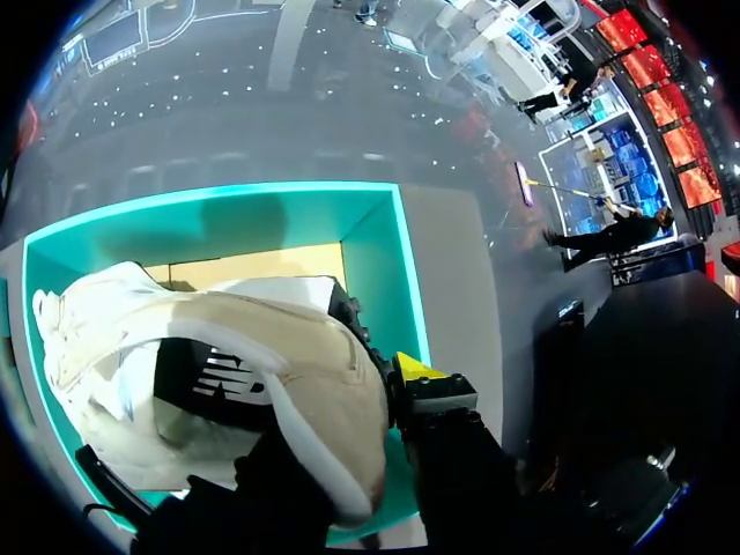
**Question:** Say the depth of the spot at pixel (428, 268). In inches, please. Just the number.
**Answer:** 14.1

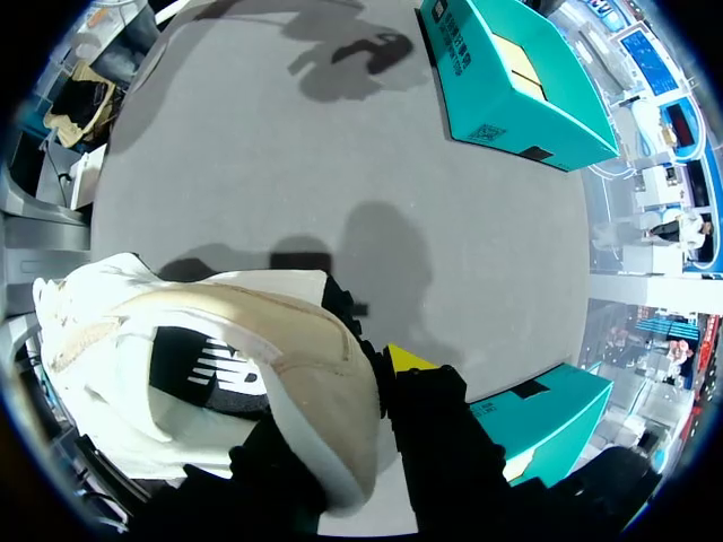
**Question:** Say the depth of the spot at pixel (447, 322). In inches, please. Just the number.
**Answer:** 11.5

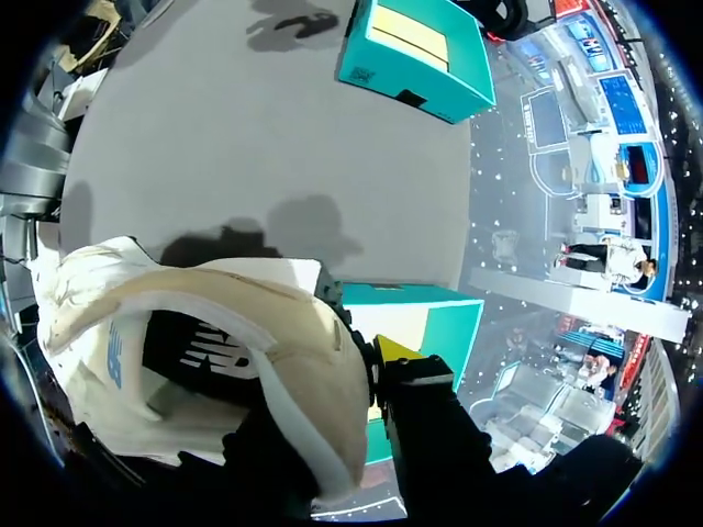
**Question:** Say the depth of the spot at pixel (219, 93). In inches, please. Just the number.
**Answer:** 11.7

